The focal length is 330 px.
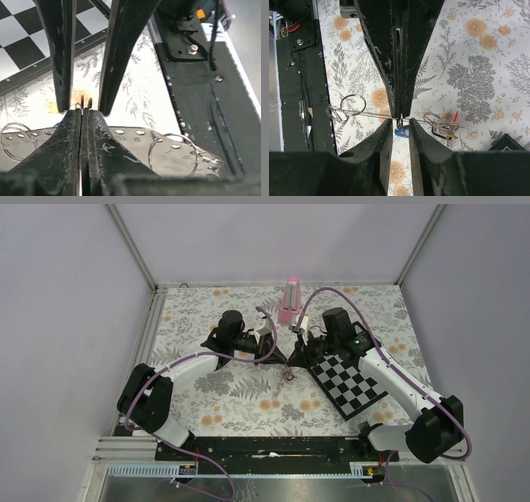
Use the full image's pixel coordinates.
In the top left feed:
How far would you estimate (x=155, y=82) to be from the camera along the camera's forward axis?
43.6 cm

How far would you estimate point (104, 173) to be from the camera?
0.078 metres

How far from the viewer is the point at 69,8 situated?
12.0cm

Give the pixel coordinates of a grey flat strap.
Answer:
(163, 149)

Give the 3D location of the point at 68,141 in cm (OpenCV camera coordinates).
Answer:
(-1.9, 1.3, 10.1)

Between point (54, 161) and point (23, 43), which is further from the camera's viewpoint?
point (23, 43)

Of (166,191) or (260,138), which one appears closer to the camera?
(166,191)

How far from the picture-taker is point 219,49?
1.660 ft

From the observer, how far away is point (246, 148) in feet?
1.415

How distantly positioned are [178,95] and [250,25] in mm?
218

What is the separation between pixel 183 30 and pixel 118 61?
37.0cm

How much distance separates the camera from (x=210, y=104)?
44.7 cm

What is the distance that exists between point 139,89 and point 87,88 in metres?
0.068

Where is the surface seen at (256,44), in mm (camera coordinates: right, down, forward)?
(196, -86, 542)

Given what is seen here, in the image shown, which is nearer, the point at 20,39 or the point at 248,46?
the point at 20,39

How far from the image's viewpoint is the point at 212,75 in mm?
474

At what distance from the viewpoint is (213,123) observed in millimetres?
433

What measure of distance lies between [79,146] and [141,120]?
0.303 m
